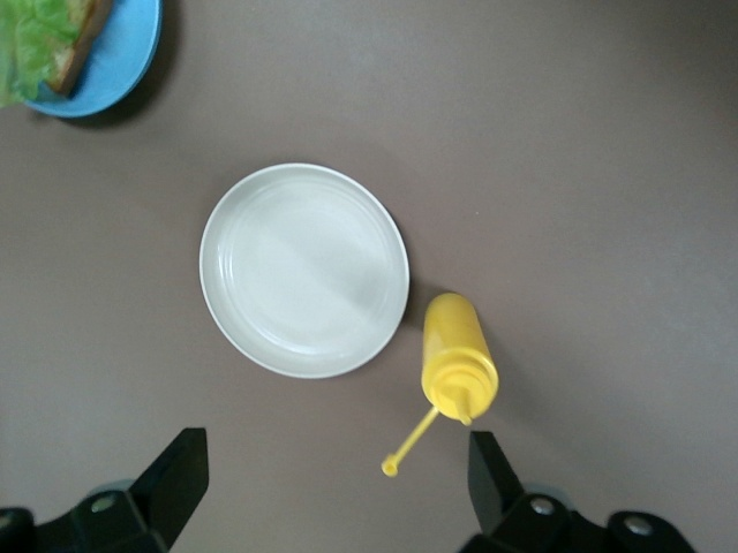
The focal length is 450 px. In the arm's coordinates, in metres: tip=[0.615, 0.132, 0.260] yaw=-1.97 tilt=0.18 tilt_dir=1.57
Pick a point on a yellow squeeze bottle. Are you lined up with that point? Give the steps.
Yellow squeeze bottle: at (459, 380)
Spot straight below the gripper: (402, 296)
Offset right in the picture ≈ 0.046 m
Offset up in the picture ≈ -0.022 m
Picture right, in the arm's axes = (cos(yaw), sin(yaw)) = (cos(-1.97), sin(-1.97)) = (-0.389, -0.921)
Picture up, in the arm's axes = (-sin(yaw), cos(yaw)) = (0.921, -0.389)
Move = offset right · picture right + offset up · picture up = 0.046 · (-0.389, -0.921) + (-0.022) · (0.921, -0.389) = (-0.038, -0.034) m
Target = tip + move = (0.615, 0.132) + (-0.038, -0.034) = (0.577, 0.098) m
Length of the move = √((-0.038)² + (-0.034)²) = 0.051 m
Lined up (within 0.02 m)? 0.051 ≥ 0.02, so no
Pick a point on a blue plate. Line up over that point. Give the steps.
Blue plate: at (123, 48)
Spot straight below the gripper: (402, 296)
Offset right in the picture ≈ -0.258 m
Offset up in the picture ≈ 0.225 m
Picture right, in the arm's axes = (cos(yaw), sin(yaw)) = (cos(-1.97), sin(-1.97)) = (-0.389, -0.921)
Picture up, in the arm's axes = (-sin(yaw), cos(yaw)) = (0.921, -0.389)
Move = offset right · picture right + offset up · picture up = -0.258 · (-0.389, -0.921) + 0.225 · (0.921, -0.389) = (0.308, 0.150) m
Target = tip + move = (0.615, 0.132) + (0.308, 0.150) = (0.923, 0.282) m
Length of the move = √(0.308² + 0.150²) = 0.343 m
Lined up before the move (within 0.02 m)? 0.343 ≥ 0.02, so no
